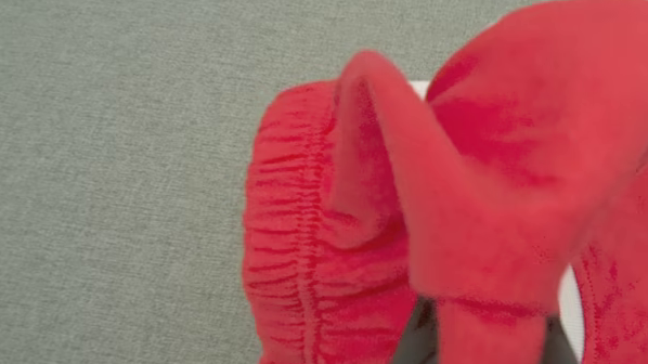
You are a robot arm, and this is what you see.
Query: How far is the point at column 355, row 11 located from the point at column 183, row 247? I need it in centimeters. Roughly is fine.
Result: About 16 centimeters, straight-line.
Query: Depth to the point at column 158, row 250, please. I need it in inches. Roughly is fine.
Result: I'd estimate 10 inches.
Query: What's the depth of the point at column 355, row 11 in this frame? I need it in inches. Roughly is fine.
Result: 12 inches from the camera.
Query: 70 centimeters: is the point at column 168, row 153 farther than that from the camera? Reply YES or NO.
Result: NO.
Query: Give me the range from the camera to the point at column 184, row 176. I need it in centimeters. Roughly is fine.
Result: 28 centimeters or so.
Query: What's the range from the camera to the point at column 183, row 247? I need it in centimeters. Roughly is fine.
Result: Looks like 26 centimeters.
